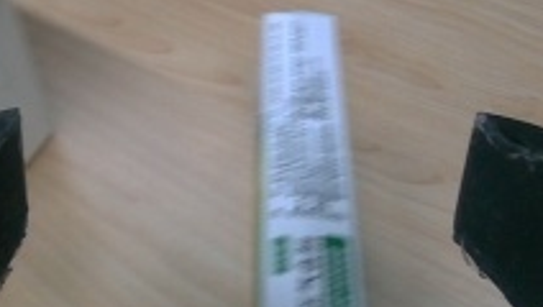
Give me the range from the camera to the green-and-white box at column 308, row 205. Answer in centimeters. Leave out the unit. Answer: 17.4
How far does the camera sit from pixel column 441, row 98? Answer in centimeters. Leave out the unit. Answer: 32.6
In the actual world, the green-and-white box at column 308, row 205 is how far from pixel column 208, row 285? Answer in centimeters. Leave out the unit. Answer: 9.9
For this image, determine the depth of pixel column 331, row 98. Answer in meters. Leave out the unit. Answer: 0.199
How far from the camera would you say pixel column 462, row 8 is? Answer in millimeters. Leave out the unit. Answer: 369
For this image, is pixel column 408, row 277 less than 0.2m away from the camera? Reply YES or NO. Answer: NO
